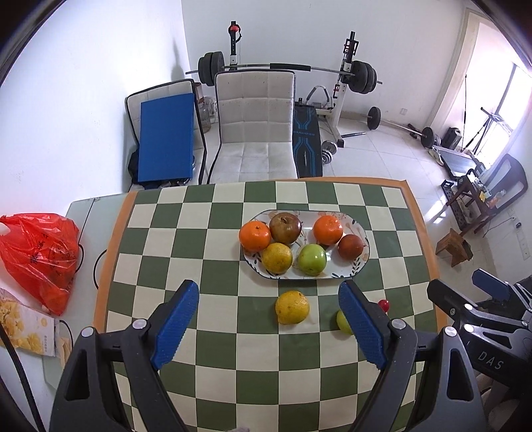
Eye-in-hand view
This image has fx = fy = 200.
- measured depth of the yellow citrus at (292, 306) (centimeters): 31.6
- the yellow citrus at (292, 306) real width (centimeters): 5.9
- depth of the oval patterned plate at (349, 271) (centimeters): 38.9
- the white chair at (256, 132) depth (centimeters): 102.3
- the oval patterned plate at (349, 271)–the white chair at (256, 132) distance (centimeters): 90.0
